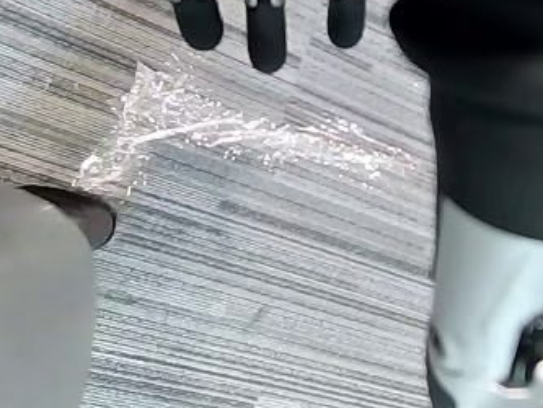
the surface at (82,31) observed depth	52.0 cm.
Distance (the surface at (380,402), the surface at (247,387))	17.7 cm.
farthest of the surface at (149,92) and the surface at (380,402)	The surface at (380,402).
distance the surface at (295,348) to the surface at (149,92)	34.0 cm.
range the surface at (238,348) to the surface at (82,31)	38.3 cm.
distance from camera to the surface at (247,387)	59.6 cm.
estimated depth of the surface at (295,348)	61.0 cm.
